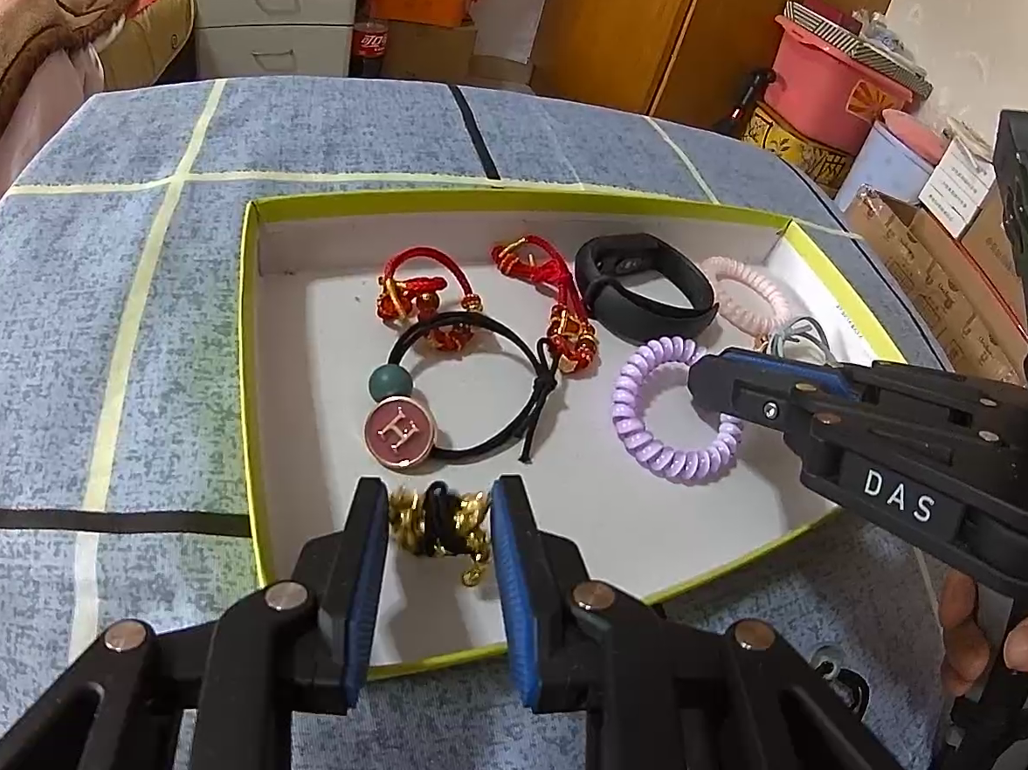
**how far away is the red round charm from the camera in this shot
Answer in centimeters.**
Roughly 14.9 cm from the viewpoint.

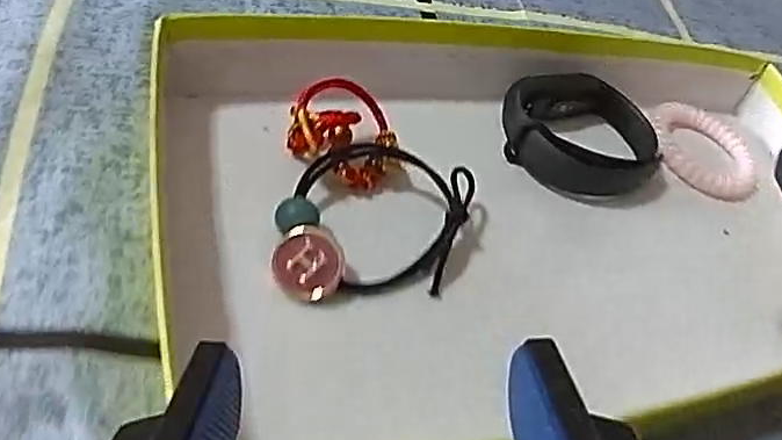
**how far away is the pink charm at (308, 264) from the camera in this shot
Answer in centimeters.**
Roughly 19.8 cm from the viewpoint.

